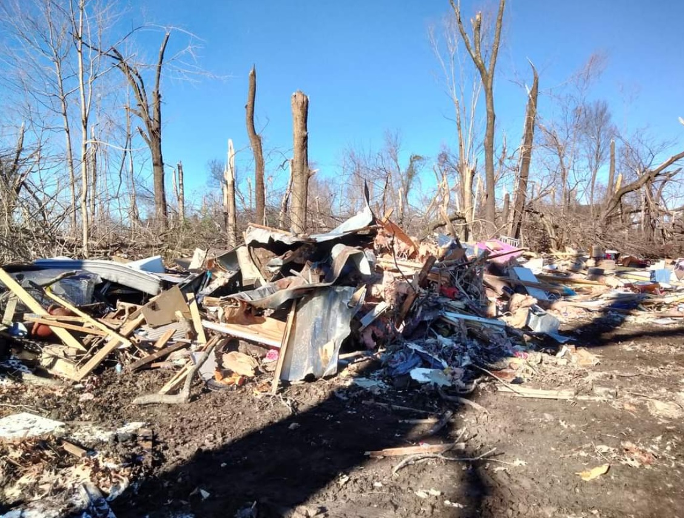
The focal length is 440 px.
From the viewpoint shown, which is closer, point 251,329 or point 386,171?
point 251,329

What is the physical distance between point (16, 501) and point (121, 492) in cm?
53

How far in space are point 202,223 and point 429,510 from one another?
10846 mm

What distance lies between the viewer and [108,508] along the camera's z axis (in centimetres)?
247

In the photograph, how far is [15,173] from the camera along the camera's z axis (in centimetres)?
724

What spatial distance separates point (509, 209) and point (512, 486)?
14580mm

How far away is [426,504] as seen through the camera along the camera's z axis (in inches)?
102

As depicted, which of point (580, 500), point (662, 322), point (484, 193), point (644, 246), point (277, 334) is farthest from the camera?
point (484, 193)

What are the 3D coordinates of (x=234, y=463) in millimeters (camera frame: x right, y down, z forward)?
(-734, 1390, 3012)

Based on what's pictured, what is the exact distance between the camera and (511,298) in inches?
285

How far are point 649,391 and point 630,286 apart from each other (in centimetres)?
699

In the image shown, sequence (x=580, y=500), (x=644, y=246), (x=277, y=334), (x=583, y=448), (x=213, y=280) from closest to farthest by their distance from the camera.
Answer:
(x=580, y=500) < (x=583, y=448) < (x=277, y=334) < (x=213, y=280) < (x=644, y=246)

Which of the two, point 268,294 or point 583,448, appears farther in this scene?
point 268,294

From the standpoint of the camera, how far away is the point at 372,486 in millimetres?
2762

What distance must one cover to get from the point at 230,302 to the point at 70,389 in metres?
2.03

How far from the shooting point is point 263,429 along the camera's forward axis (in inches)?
139

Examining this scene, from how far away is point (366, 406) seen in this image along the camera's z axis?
4.06 metres

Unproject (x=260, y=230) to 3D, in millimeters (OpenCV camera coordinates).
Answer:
(-1133, -395, 6129)

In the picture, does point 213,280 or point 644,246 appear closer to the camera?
point 213,280

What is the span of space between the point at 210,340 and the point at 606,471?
385 cm

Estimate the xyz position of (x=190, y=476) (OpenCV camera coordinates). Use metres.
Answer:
(-0.96, 1.38, 2.80)

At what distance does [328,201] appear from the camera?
1521 cm

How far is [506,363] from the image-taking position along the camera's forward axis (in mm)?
5125
